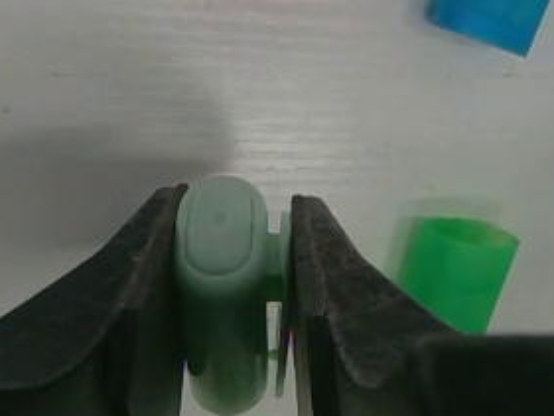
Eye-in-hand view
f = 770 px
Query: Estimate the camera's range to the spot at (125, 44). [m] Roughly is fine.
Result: 0.15 meters
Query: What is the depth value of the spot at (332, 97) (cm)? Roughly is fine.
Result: 17 centimeters
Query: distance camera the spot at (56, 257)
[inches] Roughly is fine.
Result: 6 inches
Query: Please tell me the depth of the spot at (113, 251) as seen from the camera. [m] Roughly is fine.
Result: 0.11 meters
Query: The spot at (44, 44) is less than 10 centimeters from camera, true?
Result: no
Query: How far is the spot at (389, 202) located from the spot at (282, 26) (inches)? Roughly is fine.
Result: 2 inches
